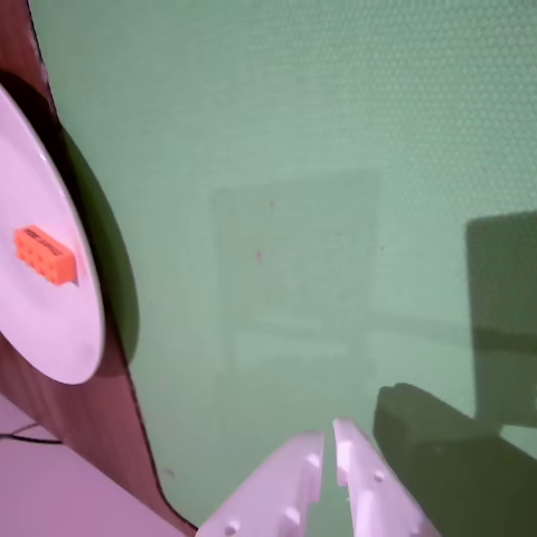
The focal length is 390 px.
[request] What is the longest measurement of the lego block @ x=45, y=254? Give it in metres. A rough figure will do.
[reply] 0.04 metres.
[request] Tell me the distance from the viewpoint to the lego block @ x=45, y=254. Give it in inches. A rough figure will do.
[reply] 8 inches.
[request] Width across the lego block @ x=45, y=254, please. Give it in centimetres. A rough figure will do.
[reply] 2 centimetres.
